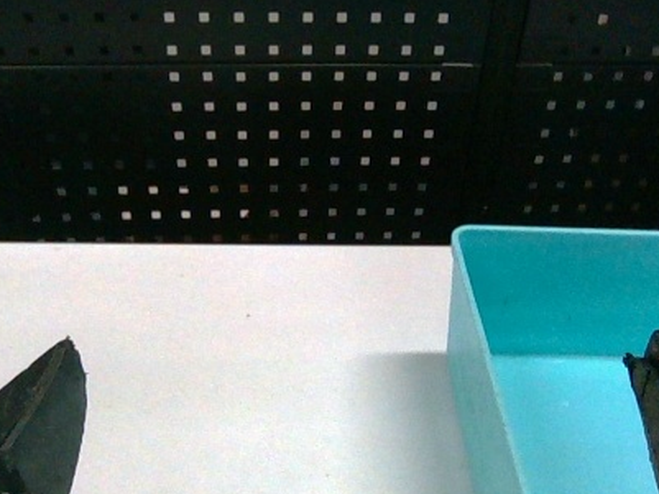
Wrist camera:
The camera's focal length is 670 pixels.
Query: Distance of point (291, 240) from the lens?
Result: ~86.3cm
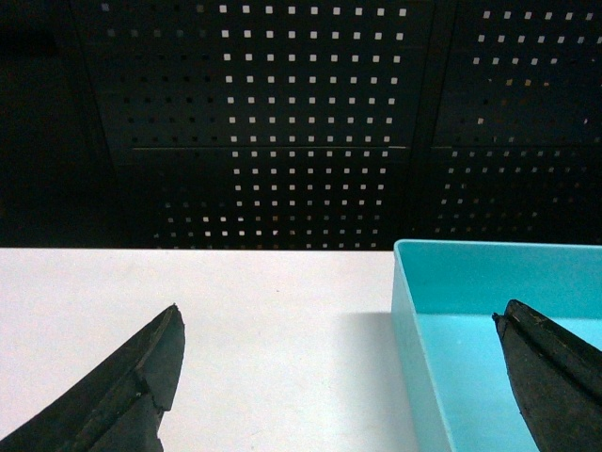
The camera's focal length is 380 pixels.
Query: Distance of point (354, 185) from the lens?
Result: ~79.7cm
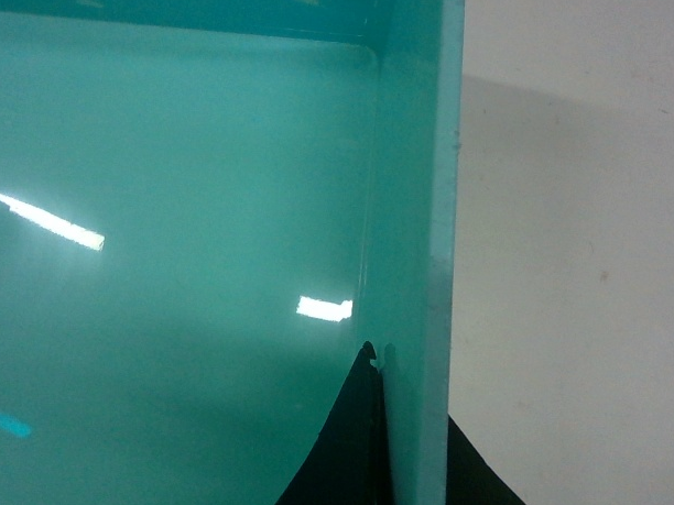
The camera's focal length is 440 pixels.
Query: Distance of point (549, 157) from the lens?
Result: ~17.0cm
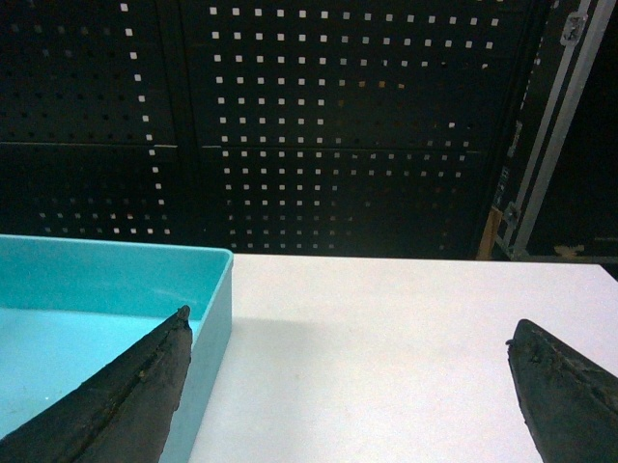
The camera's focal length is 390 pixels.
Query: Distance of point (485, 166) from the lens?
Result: ~80.2cm
